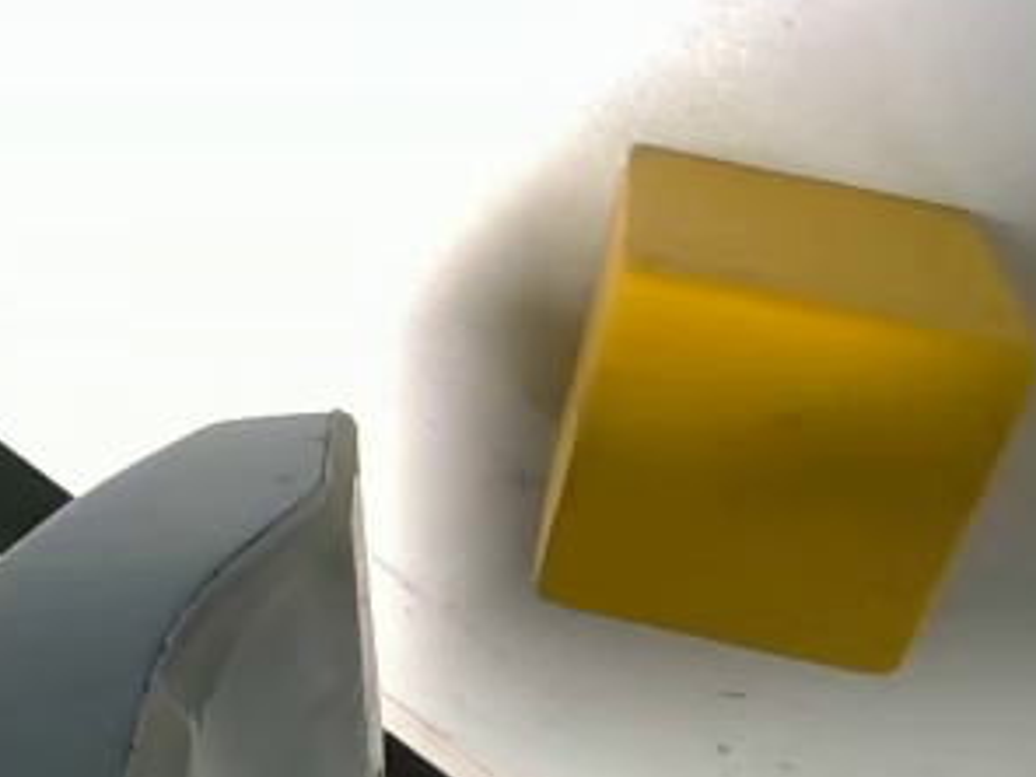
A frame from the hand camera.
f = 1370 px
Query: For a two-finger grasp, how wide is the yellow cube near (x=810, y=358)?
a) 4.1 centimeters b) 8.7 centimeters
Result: a) 4.1 centimeters
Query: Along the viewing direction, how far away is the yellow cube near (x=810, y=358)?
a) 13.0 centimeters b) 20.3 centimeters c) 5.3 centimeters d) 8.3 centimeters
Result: a) 13.0 centimeters
